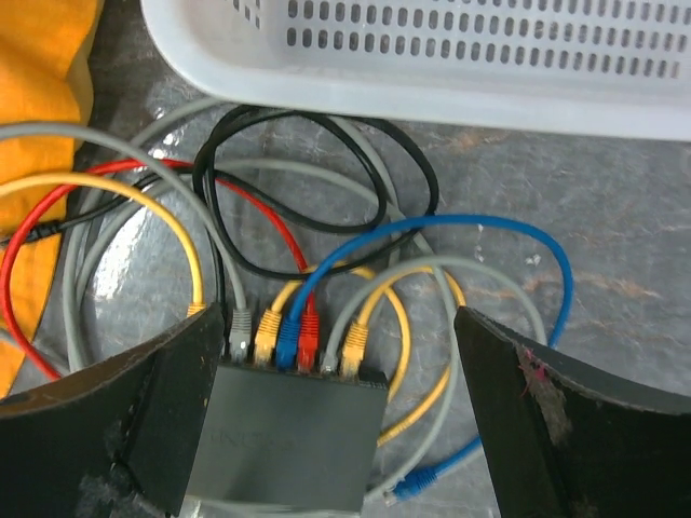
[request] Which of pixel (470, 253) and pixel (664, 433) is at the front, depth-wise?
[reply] It looks like pixel (664, 433) is nearer.
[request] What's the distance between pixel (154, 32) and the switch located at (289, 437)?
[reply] Looks like 9.5 in.
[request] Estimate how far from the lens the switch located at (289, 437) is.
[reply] Close to 11.0 in.
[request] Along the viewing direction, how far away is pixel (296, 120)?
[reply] Roughly 10.7 in.
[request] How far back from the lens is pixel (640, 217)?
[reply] Approximately 11.6 in.
